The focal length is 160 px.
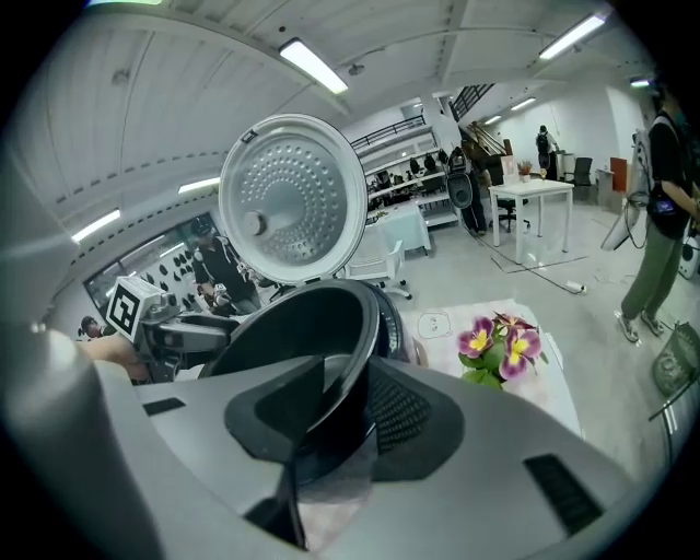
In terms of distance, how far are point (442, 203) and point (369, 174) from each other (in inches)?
62.32

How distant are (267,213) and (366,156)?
3421mm

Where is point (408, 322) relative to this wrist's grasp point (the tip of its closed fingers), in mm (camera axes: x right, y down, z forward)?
(158, 64, 296)

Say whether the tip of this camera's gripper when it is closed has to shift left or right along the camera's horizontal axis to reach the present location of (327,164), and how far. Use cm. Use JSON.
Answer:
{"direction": "left", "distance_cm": 2.3}

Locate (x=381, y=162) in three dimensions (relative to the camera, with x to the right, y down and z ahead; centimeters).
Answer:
(61.2, -221.6, 280.3)

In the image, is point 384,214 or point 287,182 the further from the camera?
point 384,214

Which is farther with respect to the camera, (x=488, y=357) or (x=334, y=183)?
(x=334, y=183)

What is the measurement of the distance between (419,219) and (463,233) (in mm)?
1009

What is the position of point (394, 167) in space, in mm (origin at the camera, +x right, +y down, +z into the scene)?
(851, -2072, 2758)

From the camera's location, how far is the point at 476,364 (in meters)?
0.16

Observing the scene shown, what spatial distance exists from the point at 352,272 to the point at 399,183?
2418 mm

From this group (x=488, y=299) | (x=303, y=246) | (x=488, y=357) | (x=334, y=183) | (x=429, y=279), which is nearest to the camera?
(x=488, y=357)

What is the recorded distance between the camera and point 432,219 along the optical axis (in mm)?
2797

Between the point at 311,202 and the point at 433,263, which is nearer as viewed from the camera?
the point at 311,202

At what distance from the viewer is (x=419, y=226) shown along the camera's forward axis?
198.7 centimetres

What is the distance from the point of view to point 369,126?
2.90 meters

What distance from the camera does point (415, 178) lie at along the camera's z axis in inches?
101.53

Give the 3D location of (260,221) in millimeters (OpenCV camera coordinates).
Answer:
(-152, -94, 255)

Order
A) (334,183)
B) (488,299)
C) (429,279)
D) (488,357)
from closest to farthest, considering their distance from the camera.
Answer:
(488,357)
(334,183)
(488,299)
(429,279)

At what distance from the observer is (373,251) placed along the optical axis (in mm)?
1324

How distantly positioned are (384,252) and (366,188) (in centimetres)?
112.8

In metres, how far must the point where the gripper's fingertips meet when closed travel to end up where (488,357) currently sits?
0.18

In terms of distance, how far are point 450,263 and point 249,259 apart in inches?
83.70

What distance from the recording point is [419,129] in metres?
2.18

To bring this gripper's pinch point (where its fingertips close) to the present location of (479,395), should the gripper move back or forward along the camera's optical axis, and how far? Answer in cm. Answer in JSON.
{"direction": "back", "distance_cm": 5.7}

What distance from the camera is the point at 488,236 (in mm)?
1937

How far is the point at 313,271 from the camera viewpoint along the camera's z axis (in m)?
0.27
